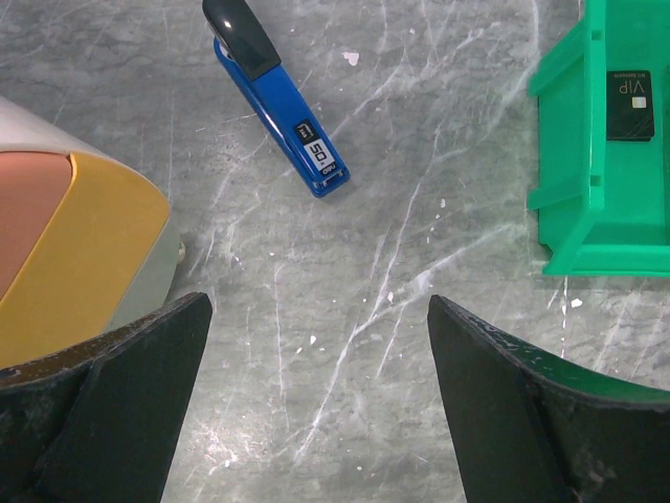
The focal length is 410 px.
<question>Can you tell how far point (261, 85) is from the camera? A rough figure will do. Don't use digits.</question>
<answer>Two hundred seventy-four millimetres</answer>
<question>Identify the one closer to the camera: the green bin located at (586, 210) or point (536, 354).</question>
<answer>Point (536, 354)</answer>
<question>How far from the camera would you say point (121, 355) is? A rough figure will do. Don't use digits.</question>
<answer>Ninety-two millimetres</answer>
<question>closer one? point (549, 468) / point (182, 34)</question>
<answer>Point (549, 468)</answer>
<question>does point (73, 425) sit further than 130 millimetres away from the lens</question>
<answer>No</answer>
<question>What distance is there between point (536, 354) and the green bin located at (586, 210)? A rough figure will do. Don't use digits.</question>
<answer>One hundred eighty-seven millimetres</answer>
<question>Straight-line distance, point (549, 468) to point (121, 355)? A rough figure will do. Don't use digits.</question>
<answer>Ninety-one millimetres</answer>
